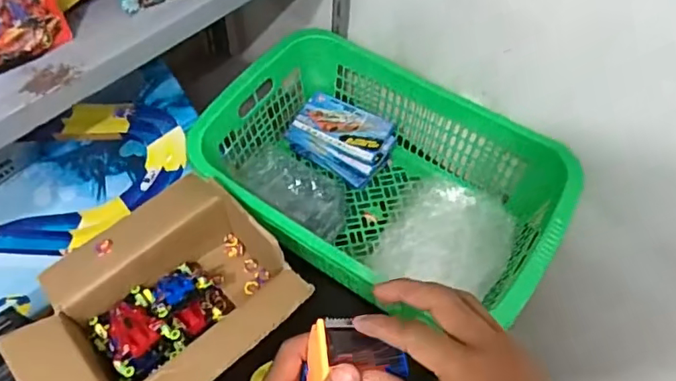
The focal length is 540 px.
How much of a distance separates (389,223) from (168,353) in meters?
0.419

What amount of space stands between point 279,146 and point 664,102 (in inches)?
25.40

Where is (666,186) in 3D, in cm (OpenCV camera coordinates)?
(51.7, -0.6, 84.3)

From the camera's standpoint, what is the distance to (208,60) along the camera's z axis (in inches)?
55.08

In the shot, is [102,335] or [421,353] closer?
[421,353]

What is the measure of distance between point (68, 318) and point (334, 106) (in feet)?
1.857

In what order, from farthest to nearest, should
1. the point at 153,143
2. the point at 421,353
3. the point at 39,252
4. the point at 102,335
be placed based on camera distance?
the point at 153,143 > the point at 39,252 > the point at 102,335 > the point at 421,353

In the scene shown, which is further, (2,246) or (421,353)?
(2,246)

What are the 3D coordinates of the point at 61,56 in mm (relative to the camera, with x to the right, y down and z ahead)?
(-326, -158, 633)

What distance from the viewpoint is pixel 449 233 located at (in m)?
0.892

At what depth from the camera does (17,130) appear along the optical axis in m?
0.595

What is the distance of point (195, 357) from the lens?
71.2cm

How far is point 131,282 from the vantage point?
2.701 feet

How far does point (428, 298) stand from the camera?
0.348m

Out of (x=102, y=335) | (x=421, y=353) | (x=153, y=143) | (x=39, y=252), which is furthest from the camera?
(x=153, y=143)

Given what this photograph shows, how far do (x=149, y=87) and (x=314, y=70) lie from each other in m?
0.295

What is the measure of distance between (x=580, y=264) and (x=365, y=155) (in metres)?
0.496

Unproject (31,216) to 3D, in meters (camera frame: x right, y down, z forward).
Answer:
(-0.498, 0.042, 0.873)

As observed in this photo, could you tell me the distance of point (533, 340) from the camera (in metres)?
1.252

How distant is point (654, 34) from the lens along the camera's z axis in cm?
74.7

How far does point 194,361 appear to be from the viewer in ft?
2.313

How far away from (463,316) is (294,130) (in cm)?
72.9

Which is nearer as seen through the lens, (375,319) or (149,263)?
(375,319)
